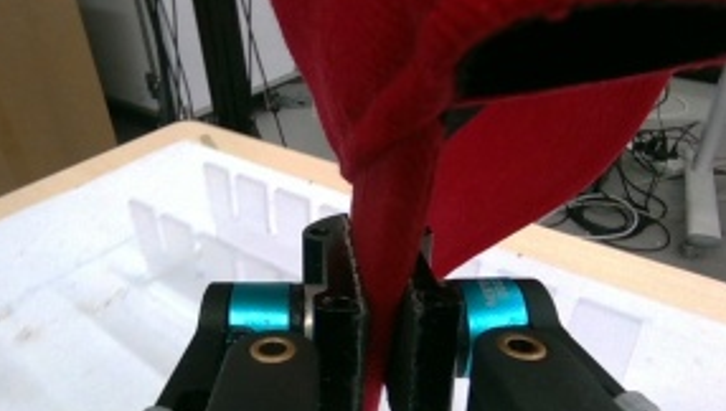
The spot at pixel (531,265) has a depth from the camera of 41 cm.
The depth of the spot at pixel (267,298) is 9 cm.
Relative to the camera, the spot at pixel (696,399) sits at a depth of 29 cm.
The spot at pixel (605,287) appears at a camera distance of 37 cm.
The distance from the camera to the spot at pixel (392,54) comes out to 7 cm.
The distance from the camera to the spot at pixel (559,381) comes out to 7 cm.
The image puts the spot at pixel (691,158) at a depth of 184 cm.
